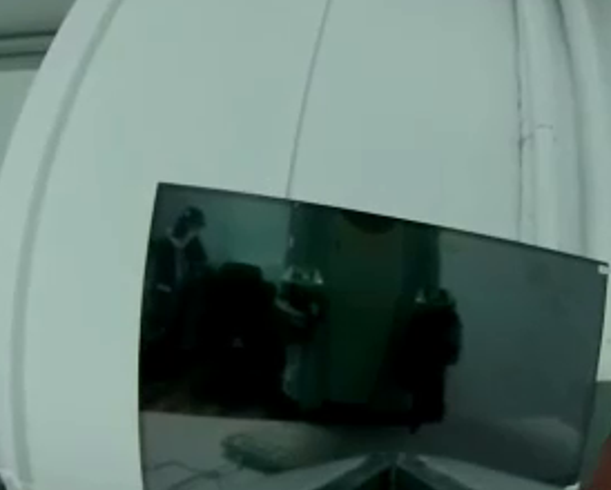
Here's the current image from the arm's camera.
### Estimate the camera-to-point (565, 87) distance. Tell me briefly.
776 millimetres or so.

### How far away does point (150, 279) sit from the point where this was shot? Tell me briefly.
Approximately 352 millimetres.

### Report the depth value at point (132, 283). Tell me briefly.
586 millimetres, roughly.

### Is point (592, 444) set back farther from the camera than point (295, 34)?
no

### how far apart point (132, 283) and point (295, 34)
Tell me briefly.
Estimated: 599 millimetres.

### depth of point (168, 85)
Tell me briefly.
It's 660 millimetres away.

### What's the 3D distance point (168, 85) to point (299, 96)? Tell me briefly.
Around 261 millimetres.

